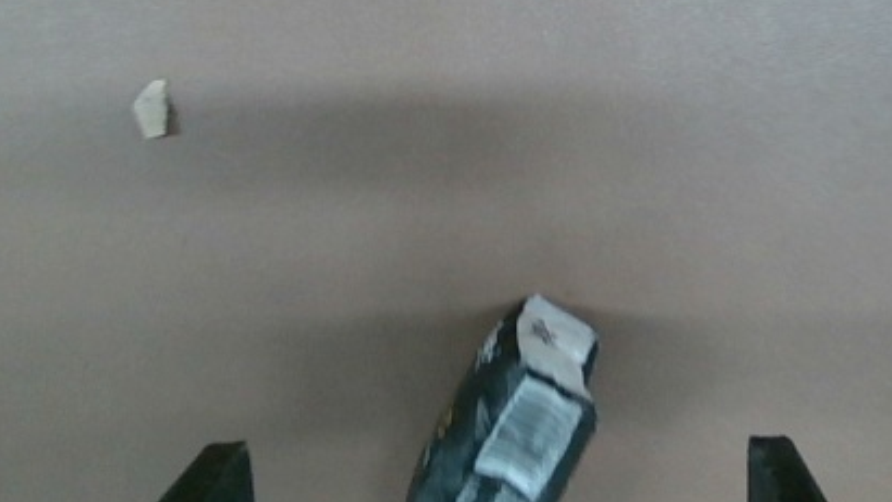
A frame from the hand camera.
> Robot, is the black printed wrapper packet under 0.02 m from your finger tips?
no
